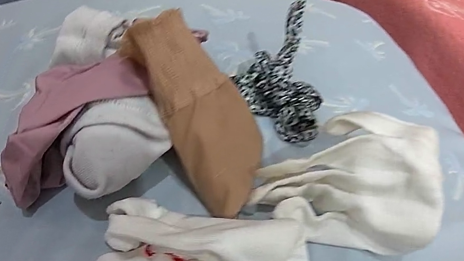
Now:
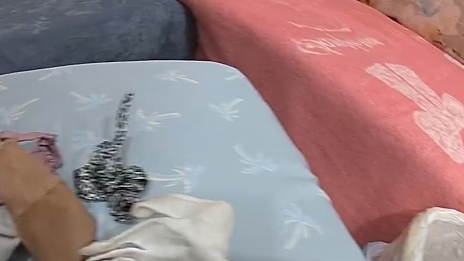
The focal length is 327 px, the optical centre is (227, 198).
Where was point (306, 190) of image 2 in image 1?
[459, 143]
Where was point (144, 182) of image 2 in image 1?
[318, 101]
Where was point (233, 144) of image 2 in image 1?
[388, 83]
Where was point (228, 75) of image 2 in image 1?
[362, 18]
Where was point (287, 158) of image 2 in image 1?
[438, 108]
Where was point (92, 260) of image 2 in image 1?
[276, 184]
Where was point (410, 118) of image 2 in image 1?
out of view
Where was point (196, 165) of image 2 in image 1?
[358, 96]
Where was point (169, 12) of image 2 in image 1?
out of view
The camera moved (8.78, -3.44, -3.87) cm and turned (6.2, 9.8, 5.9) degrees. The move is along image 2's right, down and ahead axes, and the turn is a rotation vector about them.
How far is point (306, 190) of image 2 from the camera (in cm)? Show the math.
Match in image 1: (459, 143)
Lens distortion: too large to triangulate
Estimated depth ≈ 32.4 cm
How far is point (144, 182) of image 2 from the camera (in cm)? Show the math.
Match in image 1: (318, 101)
Lens distortion: too large to triangulate
Estimated depth ≈ 26.5 cm
